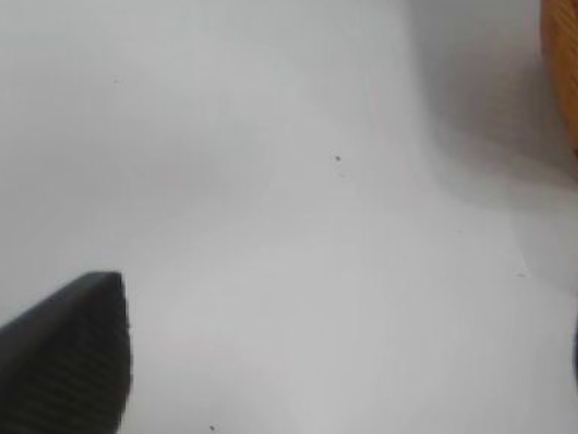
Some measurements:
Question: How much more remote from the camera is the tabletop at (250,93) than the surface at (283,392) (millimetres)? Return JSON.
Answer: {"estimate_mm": 107}

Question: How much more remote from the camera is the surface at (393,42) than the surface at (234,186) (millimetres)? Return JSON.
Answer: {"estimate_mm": 70}

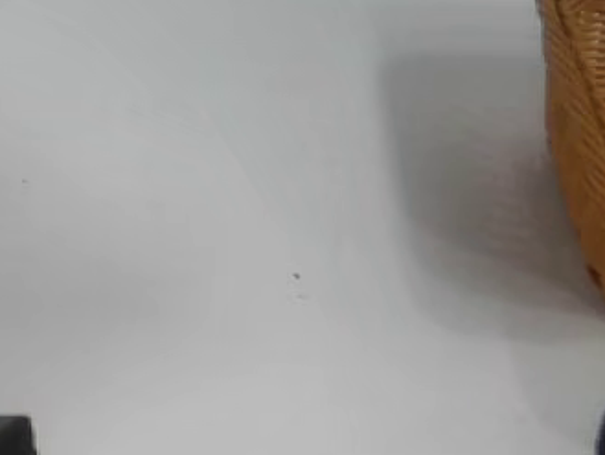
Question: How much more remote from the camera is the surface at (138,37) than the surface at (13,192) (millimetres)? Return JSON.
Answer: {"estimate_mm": 88}

